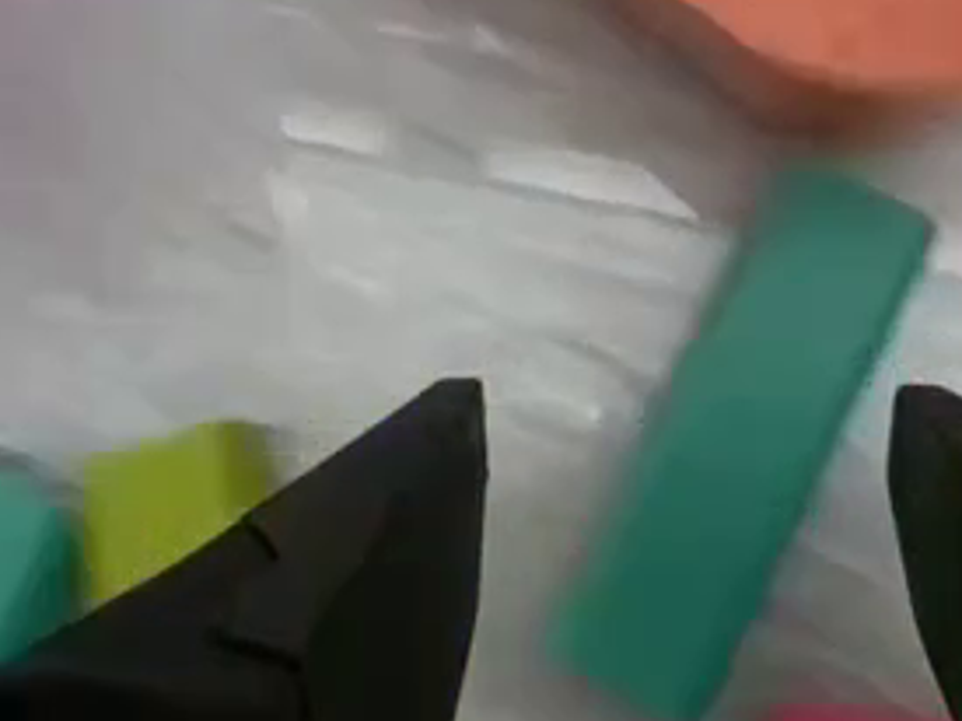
Say the depth of the light green block located at column 180, row 484.
6.5 inches.

How wide do my fingers need to spread to hold the teal block located at column 792, row 330?
0.9 inches.

How far does the teal block located at column 792, row 330 extend at its longest?
3.1 inches.

